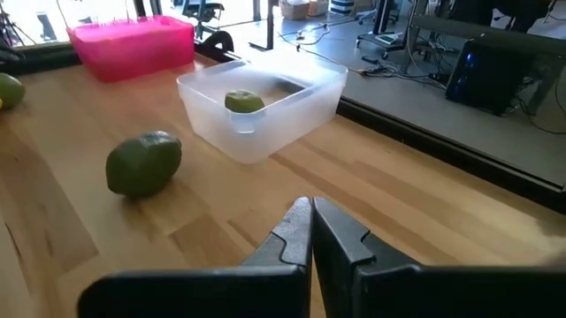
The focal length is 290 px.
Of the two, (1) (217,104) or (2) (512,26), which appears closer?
(1) (217,104)

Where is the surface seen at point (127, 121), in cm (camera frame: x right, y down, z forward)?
(-21.0, -5.1, 37.6)

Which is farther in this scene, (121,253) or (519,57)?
(519,57)

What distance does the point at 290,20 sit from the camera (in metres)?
4.79

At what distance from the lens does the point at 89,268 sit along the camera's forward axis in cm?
21.0

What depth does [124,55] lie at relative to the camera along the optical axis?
46.3 centimetres

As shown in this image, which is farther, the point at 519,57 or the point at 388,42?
the point at 388,42

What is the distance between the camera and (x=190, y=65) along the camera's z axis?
0.55 m

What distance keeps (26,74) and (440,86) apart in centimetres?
309.8

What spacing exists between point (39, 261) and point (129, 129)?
7.36 inches

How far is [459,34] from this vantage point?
264.1 centimetres

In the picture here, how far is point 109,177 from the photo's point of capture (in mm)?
249

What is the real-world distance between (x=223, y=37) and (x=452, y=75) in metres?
2.59

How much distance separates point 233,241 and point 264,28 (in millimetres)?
4372

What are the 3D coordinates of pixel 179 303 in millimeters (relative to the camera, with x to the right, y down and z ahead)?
(-13, 18, 36)

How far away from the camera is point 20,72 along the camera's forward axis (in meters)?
0.48

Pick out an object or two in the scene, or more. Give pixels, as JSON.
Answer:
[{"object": "clear basket", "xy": [266, 102]}]

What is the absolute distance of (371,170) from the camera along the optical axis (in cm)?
31.7
